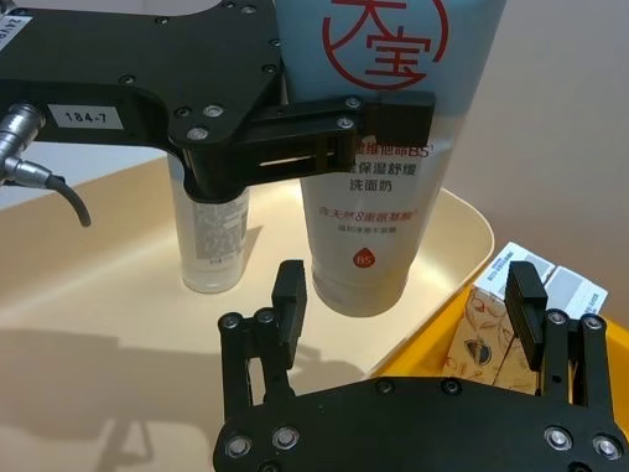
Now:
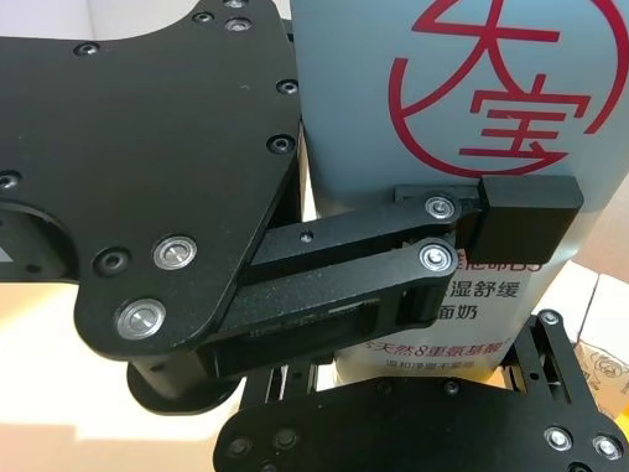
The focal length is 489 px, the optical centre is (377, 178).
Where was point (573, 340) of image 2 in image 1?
hidden
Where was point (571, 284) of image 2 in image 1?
hidden
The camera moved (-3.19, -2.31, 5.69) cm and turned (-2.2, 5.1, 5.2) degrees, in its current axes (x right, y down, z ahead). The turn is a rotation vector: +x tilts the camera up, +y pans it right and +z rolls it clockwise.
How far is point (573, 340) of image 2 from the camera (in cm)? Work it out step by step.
Same point in image 1: hidden, so can't triangulate
Depth by eye ≈ 25.0 cm
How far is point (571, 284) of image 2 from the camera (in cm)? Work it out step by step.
Same point in image 1: hidden, so can't triangulate
Depth by eye ≈ 28.5 cm
